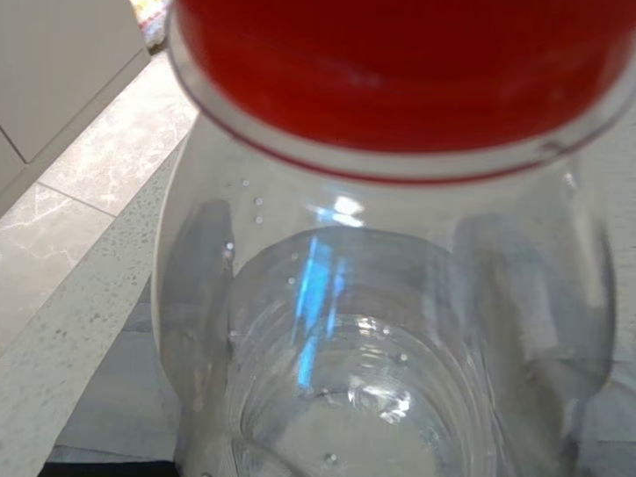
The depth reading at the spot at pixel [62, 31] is one hundred forty-nine centimetres.
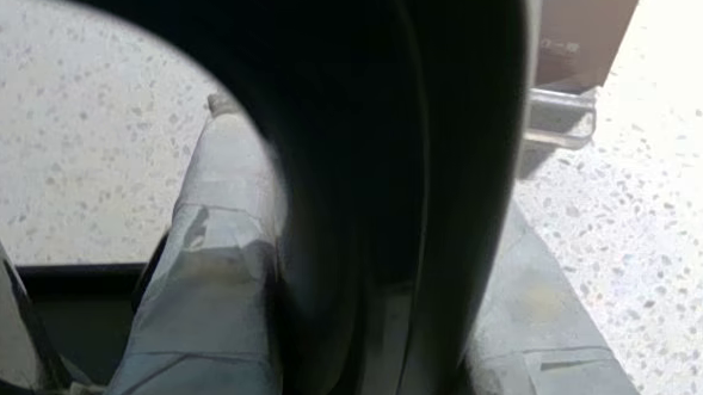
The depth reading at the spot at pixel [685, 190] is thirty centimetres.
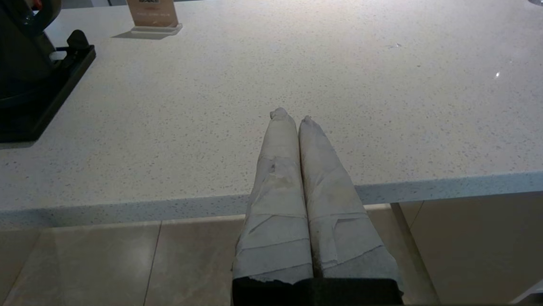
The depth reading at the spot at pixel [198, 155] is thirty-seven centimetres.
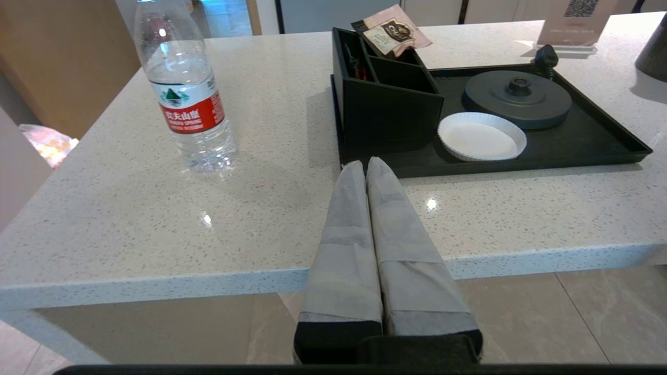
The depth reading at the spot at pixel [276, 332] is one hundred nineteen centimetres.
